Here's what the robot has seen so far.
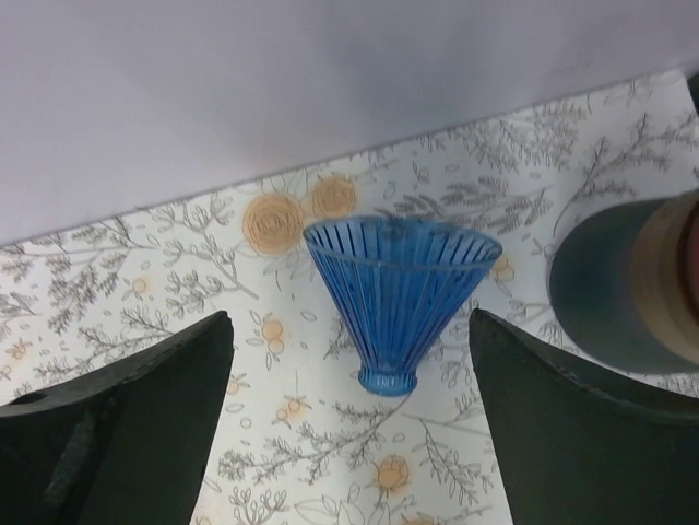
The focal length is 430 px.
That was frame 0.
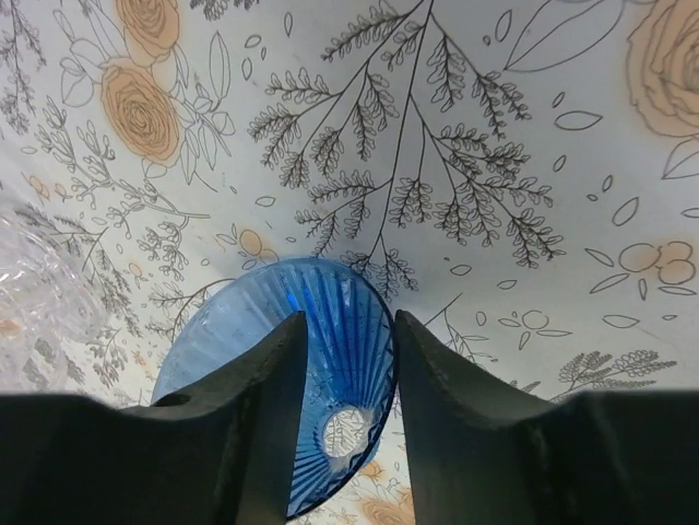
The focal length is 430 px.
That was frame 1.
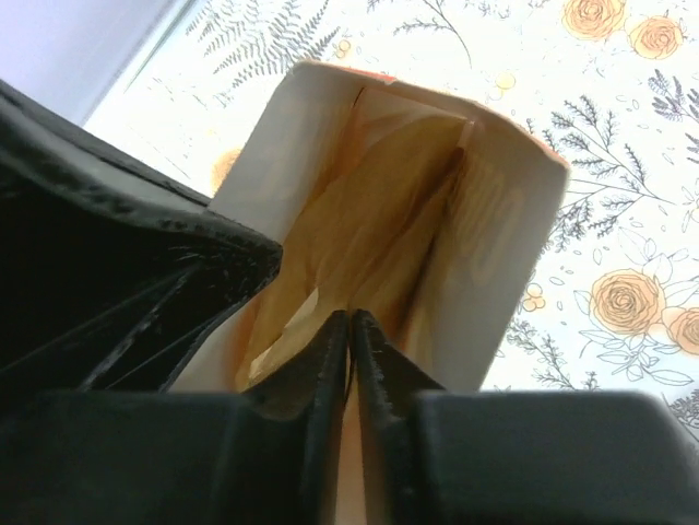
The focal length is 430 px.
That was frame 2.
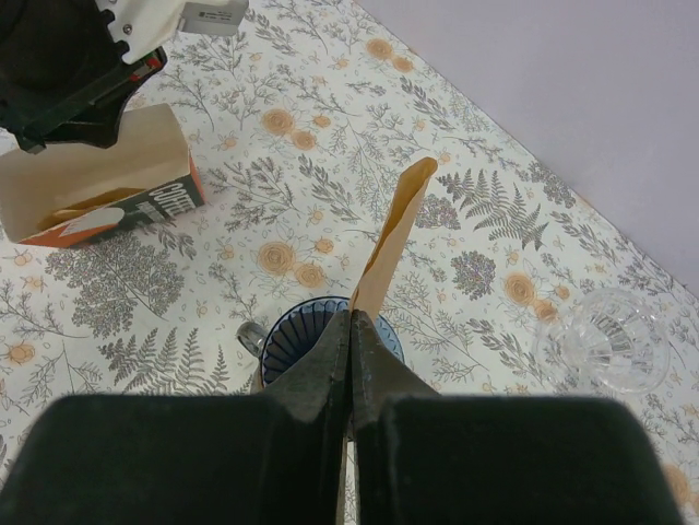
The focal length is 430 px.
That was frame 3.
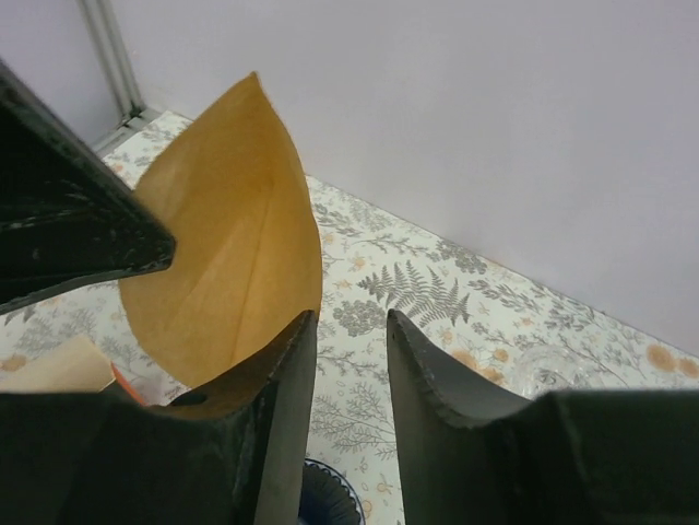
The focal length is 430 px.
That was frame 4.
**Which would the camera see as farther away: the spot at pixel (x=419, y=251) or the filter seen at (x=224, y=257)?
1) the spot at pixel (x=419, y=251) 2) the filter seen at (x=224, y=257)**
1

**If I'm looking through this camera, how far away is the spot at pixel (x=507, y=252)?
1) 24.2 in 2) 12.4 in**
1

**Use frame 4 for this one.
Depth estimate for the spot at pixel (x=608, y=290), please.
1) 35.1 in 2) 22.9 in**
2

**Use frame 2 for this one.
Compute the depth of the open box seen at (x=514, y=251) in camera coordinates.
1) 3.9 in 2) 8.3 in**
1

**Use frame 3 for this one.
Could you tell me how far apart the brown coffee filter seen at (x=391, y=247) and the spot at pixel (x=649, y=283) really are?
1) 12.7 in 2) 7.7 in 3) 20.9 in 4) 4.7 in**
3

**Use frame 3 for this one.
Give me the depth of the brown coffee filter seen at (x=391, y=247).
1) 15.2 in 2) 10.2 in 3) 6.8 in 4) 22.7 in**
3

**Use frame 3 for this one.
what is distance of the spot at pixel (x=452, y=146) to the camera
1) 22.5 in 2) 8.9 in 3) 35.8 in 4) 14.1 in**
1

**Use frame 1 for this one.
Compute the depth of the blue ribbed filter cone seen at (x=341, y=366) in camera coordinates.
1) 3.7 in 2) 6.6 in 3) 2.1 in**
2

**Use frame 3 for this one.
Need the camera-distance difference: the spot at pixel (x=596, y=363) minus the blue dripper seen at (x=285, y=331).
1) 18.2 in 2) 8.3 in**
2

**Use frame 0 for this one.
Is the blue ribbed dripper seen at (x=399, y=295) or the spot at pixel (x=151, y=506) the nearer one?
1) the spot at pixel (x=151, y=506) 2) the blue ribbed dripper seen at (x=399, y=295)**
1

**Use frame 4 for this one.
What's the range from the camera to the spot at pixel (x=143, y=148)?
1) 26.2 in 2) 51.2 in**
1

